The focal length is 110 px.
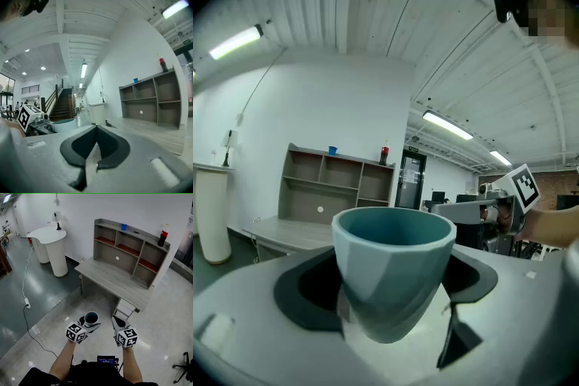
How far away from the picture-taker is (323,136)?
0.890m

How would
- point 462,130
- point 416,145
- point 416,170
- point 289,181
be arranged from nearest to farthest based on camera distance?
1. point 289,181
2. point 462,130
3. point 416,145
4. point 416,170

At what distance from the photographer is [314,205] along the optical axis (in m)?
0.894

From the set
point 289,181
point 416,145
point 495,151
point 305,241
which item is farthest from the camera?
point 416,145

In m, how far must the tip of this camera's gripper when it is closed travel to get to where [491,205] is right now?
0.151

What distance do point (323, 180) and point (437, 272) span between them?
98.2cm

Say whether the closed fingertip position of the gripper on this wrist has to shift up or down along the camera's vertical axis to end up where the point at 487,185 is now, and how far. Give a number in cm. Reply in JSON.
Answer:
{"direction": "up", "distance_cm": 6.5}

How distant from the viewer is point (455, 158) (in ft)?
12.790

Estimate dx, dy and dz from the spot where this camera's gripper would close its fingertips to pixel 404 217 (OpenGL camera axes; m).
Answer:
(0.005, 0.026, -0.005)

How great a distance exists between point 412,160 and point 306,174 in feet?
11.632

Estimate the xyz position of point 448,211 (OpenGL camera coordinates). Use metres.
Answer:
(0.093, -0.028, -0.153)

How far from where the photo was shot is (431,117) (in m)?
1.616

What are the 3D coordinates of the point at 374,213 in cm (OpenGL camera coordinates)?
(-1.2, -2.2, -11.9)

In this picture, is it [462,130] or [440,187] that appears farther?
[440,187]

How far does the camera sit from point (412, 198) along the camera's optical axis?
392.3 cm

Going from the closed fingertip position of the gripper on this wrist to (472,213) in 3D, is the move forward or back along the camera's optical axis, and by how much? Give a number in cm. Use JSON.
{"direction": "forward", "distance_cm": 3.0}

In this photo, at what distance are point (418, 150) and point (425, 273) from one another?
4.142 m

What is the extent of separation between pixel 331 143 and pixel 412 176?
130.52 inches

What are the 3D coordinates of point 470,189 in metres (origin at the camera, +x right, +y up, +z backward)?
(3.891, 0.183, -4.460)

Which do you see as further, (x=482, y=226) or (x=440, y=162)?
(x=440, y=162)

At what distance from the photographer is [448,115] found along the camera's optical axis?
1.946m

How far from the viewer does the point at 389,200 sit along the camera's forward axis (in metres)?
0.934

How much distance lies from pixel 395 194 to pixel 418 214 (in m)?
0.941

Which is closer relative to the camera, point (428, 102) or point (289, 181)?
point (289, 181)

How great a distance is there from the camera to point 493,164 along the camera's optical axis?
3345mm

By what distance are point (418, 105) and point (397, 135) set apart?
156.1 centimetres

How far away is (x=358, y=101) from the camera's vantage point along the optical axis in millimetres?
941
